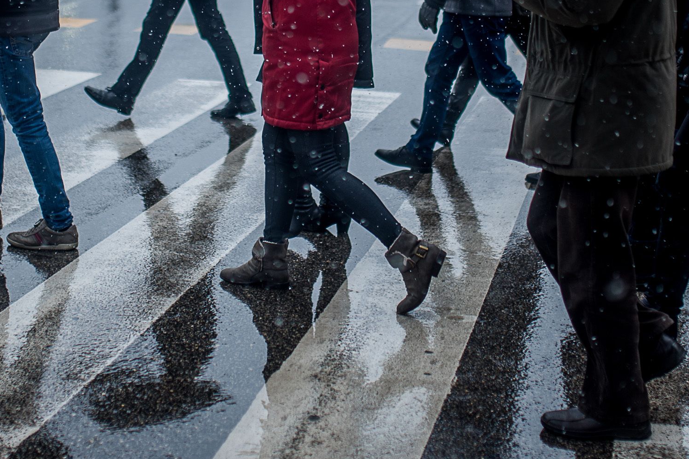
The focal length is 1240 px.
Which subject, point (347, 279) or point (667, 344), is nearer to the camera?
point (667, 344)

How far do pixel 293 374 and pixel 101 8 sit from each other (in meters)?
8.82

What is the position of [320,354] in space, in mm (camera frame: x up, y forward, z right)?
(-425, 4292, -82)

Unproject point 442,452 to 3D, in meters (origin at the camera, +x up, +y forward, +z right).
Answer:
(-0.63, 3.59, 0.28)

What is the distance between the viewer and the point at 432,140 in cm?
660

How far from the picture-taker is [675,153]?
4.24 m

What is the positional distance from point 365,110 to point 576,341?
3909 millimetres

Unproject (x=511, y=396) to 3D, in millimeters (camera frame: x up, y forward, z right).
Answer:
(-524, 3957, 524)

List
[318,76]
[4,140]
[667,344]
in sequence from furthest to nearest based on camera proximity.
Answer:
[4,140] > [318,76] > [667,344]

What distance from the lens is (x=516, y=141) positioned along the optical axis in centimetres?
371

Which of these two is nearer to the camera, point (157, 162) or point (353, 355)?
point (353, 355)

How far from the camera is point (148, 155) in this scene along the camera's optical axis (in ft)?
22.7

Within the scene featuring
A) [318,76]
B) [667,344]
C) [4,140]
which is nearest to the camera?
[667,344]

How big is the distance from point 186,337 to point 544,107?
165 centimetres

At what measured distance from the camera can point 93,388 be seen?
400cm

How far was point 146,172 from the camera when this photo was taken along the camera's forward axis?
21.6 feet

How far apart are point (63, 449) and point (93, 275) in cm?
154

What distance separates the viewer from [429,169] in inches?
262

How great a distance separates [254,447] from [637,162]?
4.41 feet

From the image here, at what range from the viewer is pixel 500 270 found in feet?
16.8

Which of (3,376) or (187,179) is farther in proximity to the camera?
(187,179)

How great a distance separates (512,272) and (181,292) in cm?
134

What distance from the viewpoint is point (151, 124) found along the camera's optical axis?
7637 millimetres
